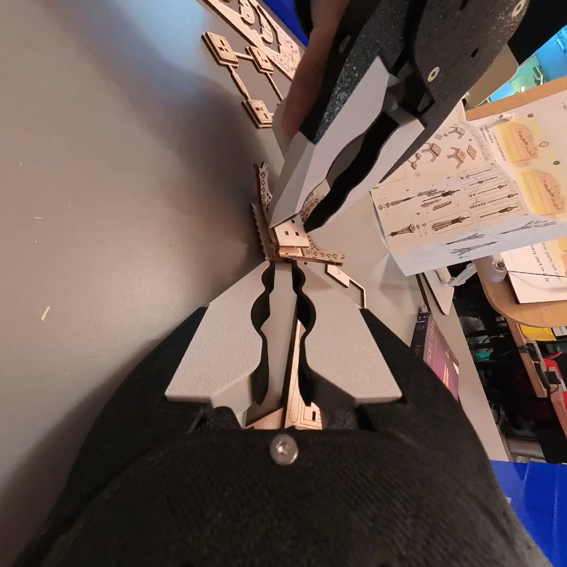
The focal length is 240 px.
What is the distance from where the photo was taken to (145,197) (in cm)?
12.9

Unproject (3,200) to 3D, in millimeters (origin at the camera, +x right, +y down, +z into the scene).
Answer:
(-108, -32, 91)

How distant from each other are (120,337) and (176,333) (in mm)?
40

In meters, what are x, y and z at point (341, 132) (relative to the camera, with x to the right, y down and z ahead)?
(0.030, -0.077, 0.121)

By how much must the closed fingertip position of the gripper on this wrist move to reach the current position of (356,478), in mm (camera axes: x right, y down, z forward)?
(14, 52, -107)

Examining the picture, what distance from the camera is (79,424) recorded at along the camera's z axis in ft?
0.287

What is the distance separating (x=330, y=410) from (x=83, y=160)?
152mm

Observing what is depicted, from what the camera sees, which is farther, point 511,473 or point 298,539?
point 511,473

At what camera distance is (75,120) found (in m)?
0.117

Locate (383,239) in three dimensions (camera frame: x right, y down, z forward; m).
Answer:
(0.143, -0.064, 0.342)

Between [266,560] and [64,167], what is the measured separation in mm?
153

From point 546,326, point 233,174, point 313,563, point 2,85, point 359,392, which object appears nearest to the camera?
point 313,563

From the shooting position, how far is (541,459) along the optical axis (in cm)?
257.6

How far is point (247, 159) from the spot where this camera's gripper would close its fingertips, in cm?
10.1

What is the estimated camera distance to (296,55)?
32.1cm

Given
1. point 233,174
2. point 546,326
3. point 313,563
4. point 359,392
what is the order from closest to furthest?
1. point 313,563
2. point 359,392
3. point 233,174
4. point 546,326

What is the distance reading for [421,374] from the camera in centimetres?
6.9

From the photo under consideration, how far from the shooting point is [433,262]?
27.4 centimetres

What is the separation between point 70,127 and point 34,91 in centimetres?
1.8

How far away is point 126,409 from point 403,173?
41.2 cm

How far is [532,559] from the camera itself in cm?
4.0

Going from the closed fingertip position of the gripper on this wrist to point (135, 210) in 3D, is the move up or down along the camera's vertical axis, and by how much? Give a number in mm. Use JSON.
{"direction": "up", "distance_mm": 23}

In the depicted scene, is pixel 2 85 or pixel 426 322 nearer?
pixel 2 85

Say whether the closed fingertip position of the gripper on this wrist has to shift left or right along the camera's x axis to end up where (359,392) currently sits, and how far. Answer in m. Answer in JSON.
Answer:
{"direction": "right", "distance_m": 0.021}

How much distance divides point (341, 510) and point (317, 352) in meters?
0.038

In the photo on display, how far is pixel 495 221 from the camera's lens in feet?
0.994

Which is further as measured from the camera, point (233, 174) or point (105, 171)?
point (233, 174)
